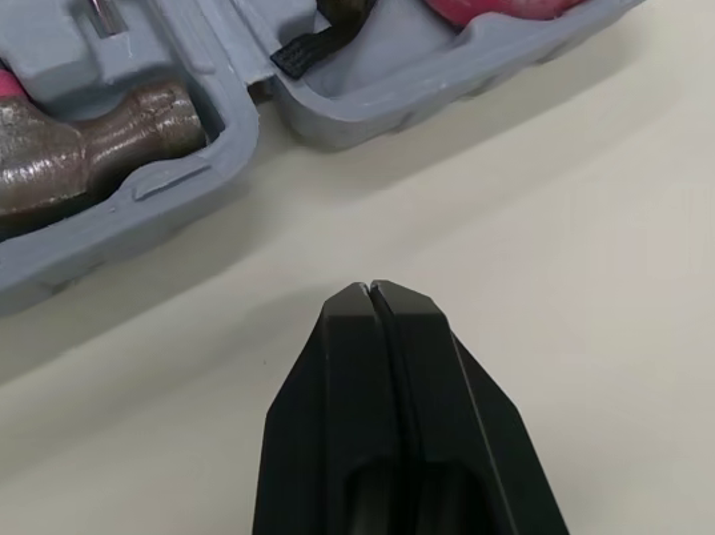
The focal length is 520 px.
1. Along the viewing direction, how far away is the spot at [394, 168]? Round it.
Maybe 13 centimeters.
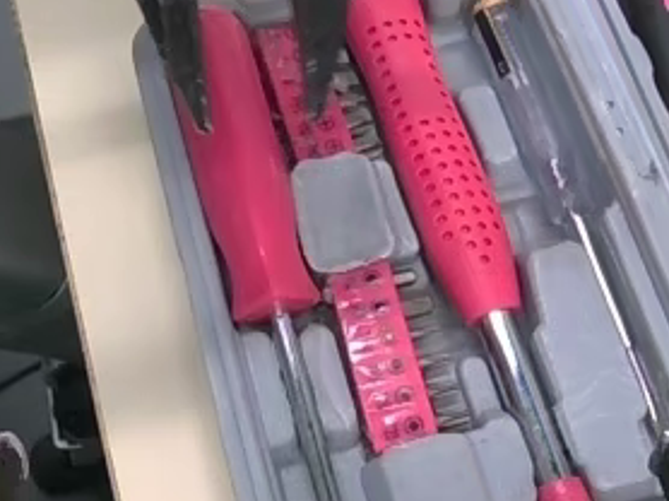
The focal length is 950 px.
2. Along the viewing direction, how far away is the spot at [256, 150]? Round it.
Maybe 25 centimeters.
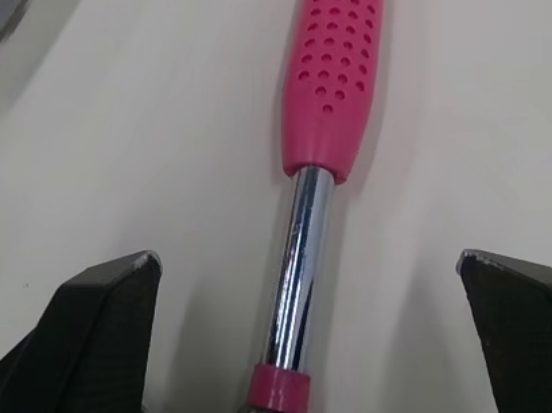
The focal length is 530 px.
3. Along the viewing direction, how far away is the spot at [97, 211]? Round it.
Maybe 13 centimeters.
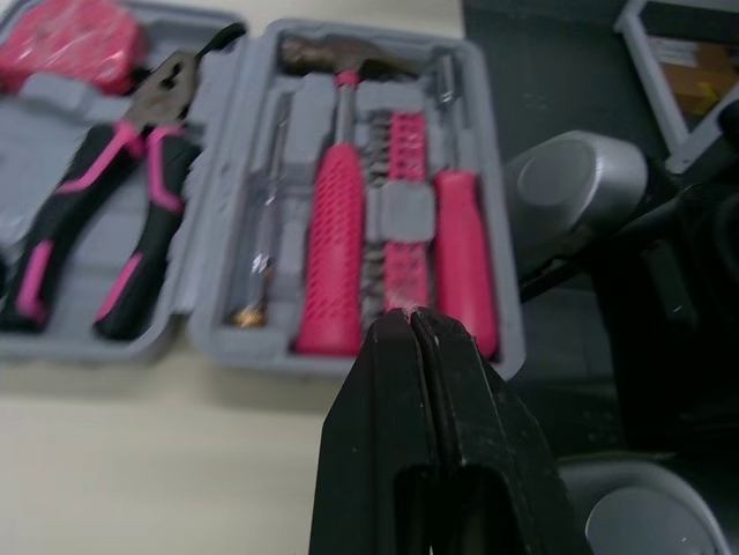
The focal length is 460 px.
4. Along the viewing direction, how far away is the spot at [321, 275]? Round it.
Maybe 17 centimeters.
